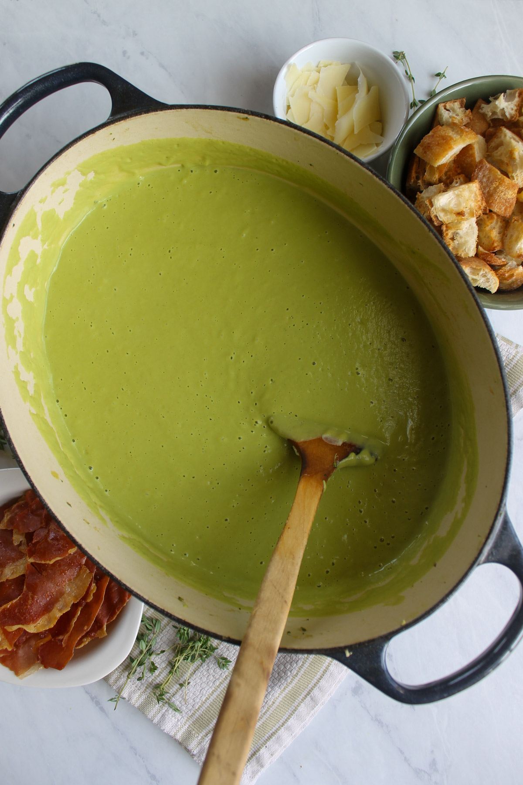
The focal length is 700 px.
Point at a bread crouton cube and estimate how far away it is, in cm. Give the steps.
Location: (444, 144)
Edge pixels: (416, 155), (473, 131)
Apparent span = √((473 − 416)² + (155 − 131)²) = 62 px
Real span ≈ 3.7 cm
Distance from the camera = focal length × real span ÷ apparent span = 700 × 3.7 ÷ 62 = 41.8 cm
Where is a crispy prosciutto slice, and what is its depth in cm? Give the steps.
Location: (77, 632)
Edge pixels: (46, 667), (108, 577)
Apparent span = √((108 − 46)² + (667 − 577)²) = 109 px
Real span ≈ 7.0 cm
Distance from the camera = focal length × real span ÷ apparent span = 700 × 7.0 ÷ 109 = 45.0 cm
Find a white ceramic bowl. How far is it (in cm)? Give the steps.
Location: (373, 73)
Edge pixels: (293, 54), (408, 104)
Apparent span = √((408 − 293)² + (104 − 54)²) = 125 px
Real span ≈ 8.2 cm
Distance from the camera = focal length × real span ÷ apparent span = 700 × 8.2 ÷ 125 = 45.9 cm
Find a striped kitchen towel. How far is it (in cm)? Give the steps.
Location: (208, 692)
Edge pixels: (114, 690), (321, 704)
Apparent span = √((321 − 114)² + (704 − 690)²) = 207 px
Real span ≈ 14.1 cm
Distance from the camera = focal length × real span ÷ apparent span = 700 × 14.1 ÷ 207 = 47.7 cm
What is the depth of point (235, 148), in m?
0.451
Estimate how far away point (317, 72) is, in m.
0.460
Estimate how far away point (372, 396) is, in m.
0.451
